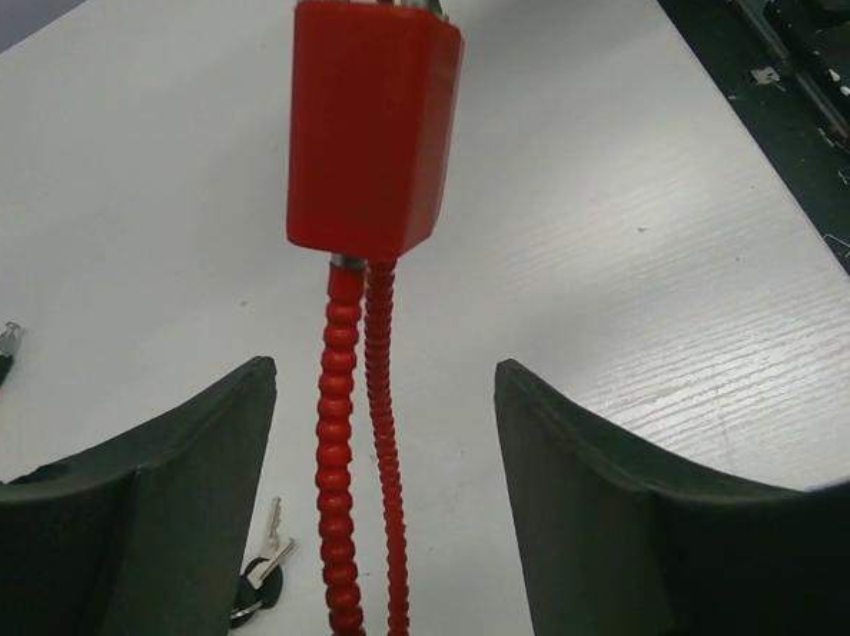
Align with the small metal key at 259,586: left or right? left
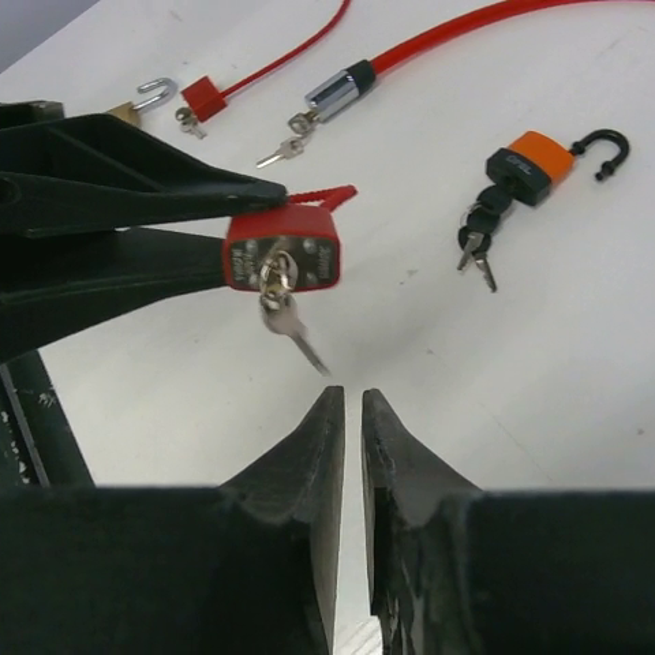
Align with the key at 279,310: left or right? left
